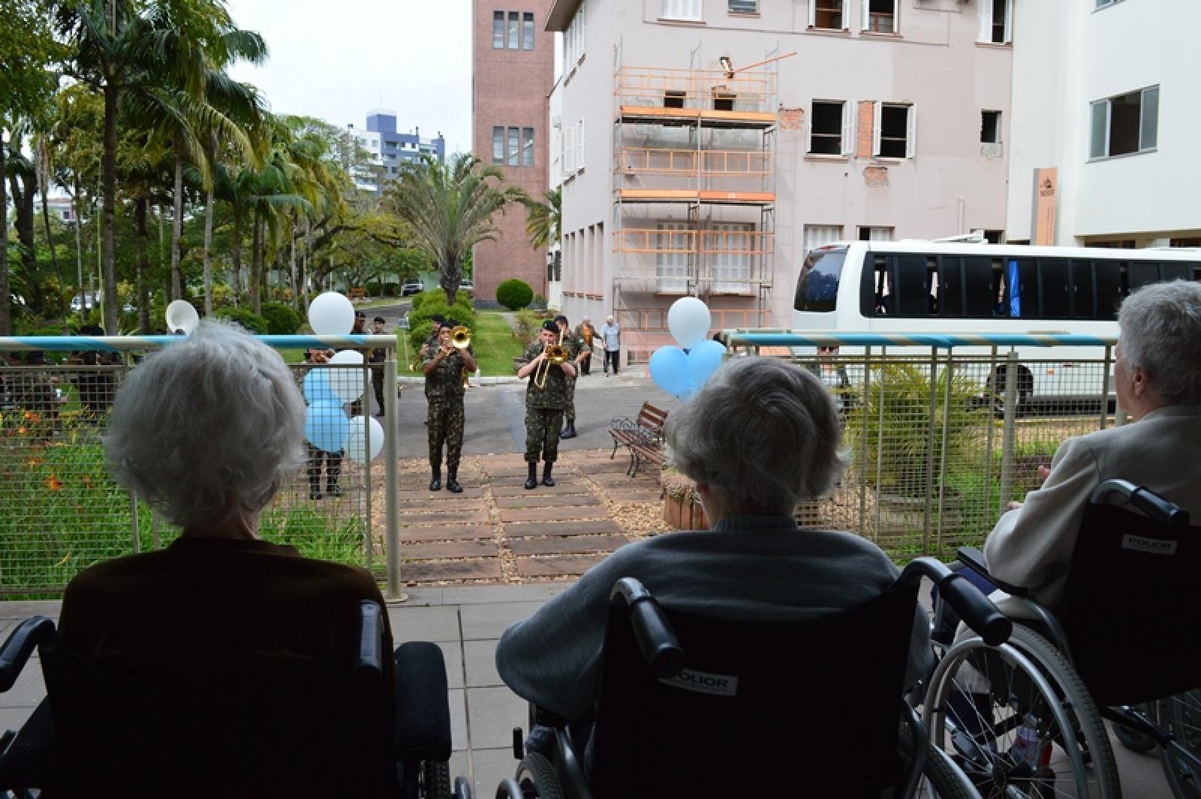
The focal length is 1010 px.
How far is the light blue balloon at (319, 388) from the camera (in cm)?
504.3
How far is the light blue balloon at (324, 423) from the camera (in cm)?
521.9
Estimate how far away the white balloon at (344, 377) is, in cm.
522.3
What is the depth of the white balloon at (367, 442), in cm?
536.3
